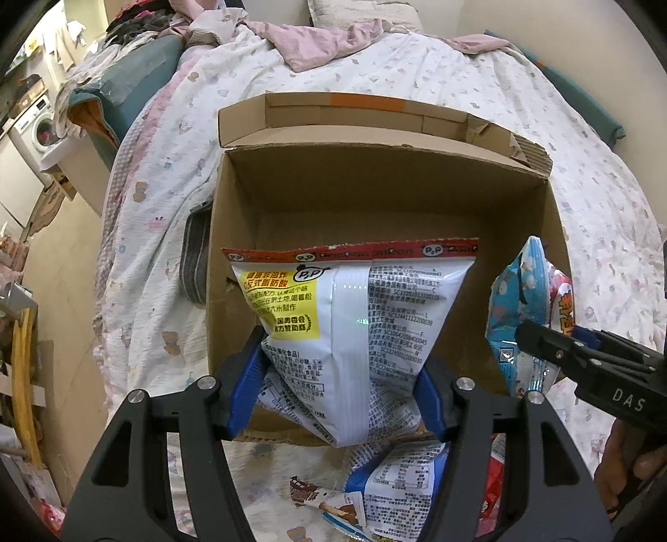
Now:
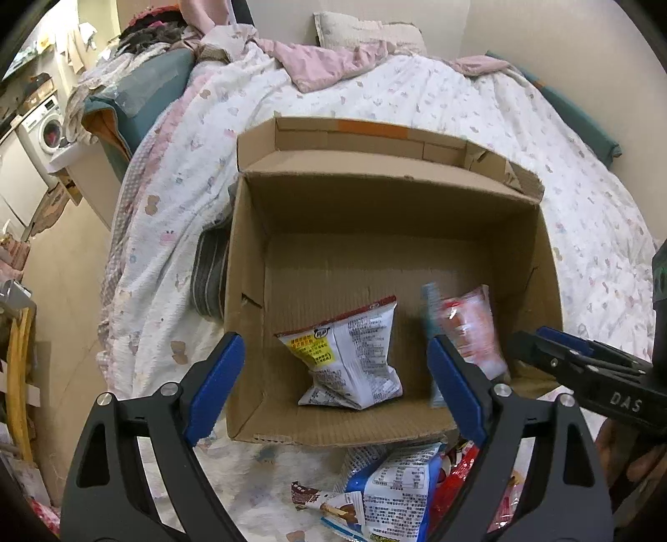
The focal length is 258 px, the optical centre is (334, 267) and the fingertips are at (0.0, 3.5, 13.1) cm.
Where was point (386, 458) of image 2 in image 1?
[388, 454]
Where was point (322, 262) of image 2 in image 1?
[317, 241]
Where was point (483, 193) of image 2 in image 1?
[488, 164]
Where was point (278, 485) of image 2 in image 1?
[276, 481]
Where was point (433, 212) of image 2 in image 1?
[435, 185]
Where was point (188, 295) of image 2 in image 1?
[178, 283]
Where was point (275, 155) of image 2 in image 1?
[264, 131]
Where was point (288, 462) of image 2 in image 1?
[286, 457]
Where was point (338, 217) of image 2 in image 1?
[333, 193]
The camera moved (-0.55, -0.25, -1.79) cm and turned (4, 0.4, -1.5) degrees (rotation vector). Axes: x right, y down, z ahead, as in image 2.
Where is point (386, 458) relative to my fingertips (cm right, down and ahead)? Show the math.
In image 1: (388, 454)
Lens distortion: too large to triangulate
Depth by eye ≈ 15.6 cm
Right of the camera ≈ 4.0 cm
Down from the camera ≈ 14.8 cm
Offset = (right, down, depth) − fingertips = (4.0, 14.8, 15.6) − (0.0, 3.5, 13.1) = (4.0, 11.3, 2.5) cm
Between the fingers? no
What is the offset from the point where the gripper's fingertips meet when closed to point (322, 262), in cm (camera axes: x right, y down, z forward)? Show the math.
In image 1: (317, 241)
Lens distortion: small
Without the rotation = (317, 241) rotated by (-4, -0.4, 1.5) degrees = (316, 259)
Shift in x = 316 − 322 = -6 px, too small to triangulate
Depth by eye ≈ 26.4 cm
Right of the camera = (x − centre x) × depth ÷ focal length = (322 − 334) × 26.4 ÷ 258 = -1.2 cm
Down from the camera = (y − centre y) × depth ÷ focal length = (262 − 267) × 26.4 ÷ 258 = -0.5 cm
Offset = (right, down, depth) − fingertips = (-1.2, -0.5, 26.4) − (0.0, 3.5, 13.1) = (-1.2, -4.0, 13.3) cm
Between the fingers? no
